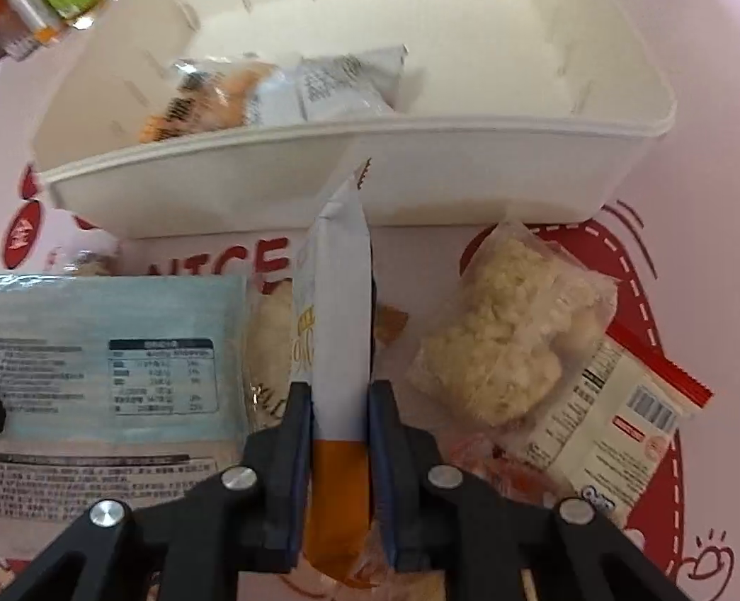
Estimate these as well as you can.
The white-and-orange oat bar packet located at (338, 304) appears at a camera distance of 11.7 centimetres.
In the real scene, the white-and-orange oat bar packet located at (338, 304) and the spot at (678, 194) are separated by 21.8 centimetres, point to point.
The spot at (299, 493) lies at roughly 7.7 centimetres from the camera.
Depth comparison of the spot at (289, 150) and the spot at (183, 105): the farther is the spot at (183, 105).
